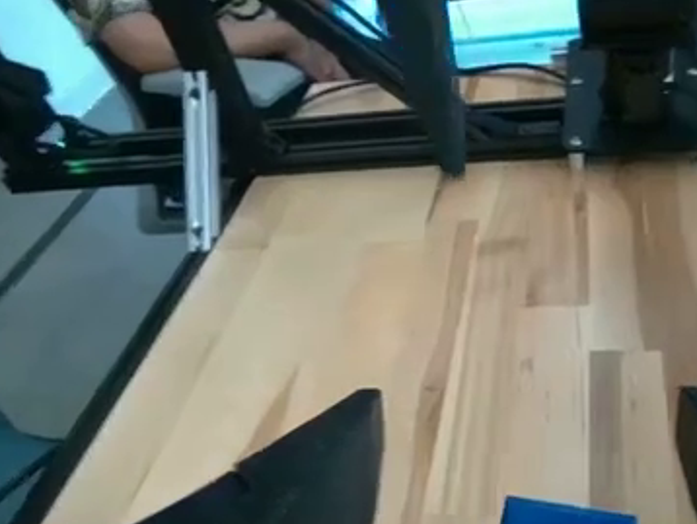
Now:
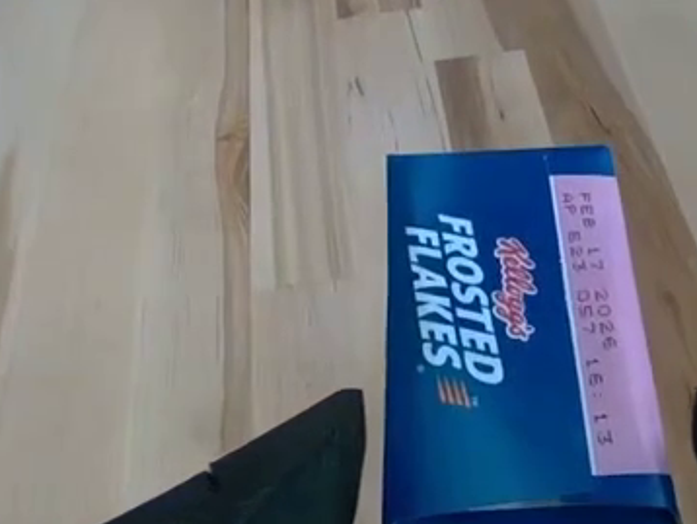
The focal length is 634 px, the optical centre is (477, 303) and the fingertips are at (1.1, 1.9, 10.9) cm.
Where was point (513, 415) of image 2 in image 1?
out of view
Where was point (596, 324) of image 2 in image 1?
out of view
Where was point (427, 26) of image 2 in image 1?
[589, 321]
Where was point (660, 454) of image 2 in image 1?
out of view
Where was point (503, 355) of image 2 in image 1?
out of view
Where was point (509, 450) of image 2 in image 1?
out of view
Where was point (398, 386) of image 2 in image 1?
out of view
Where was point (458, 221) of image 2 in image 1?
out of view
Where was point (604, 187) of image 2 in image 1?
out of view
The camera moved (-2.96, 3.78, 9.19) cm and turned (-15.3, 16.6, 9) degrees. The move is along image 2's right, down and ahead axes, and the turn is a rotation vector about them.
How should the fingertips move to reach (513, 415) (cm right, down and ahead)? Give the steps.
Same point in image 1: out of view, so can't triangulate
Depth: about 9.2 cm
Right of the camera = (x - centre x) * depth / focal length = (513 - 477) * 9.2 / 634 = 0.5 cm
Down from the camera = (y - centre y) * depth / focal length = (415 - 303) * 9.2 / 634 = 1.6 cm
From the fingertips = (right, down, depth) - fingertips = (0.5, 1.6, 9.2) - (1.1, 1.9, 10.9) = (-0.6, -0.3, -1.7) cm
Between the fingers? yes
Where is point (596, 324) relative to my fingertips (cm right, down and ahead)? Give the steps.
Same point in image 1: out of view, so can't triangulate
Depth: about 9.9 cm
Right of the camera = (x - centre x) * depth / focal length = (596 - 477) * 9.9 / 634 = 1.9 cm
Down from the camera = (y - centre y) * depth / focal length = (324 - 303) * 9.9 / 634 = 0.3 cm
From the fingertips = (right, down, depth) - fingertips = (1.9, 0.3, 9.9) - (1.1, 1.9, 10.9) = (0.8, -1.6, -1.0) cm
Between the fingers? maybe
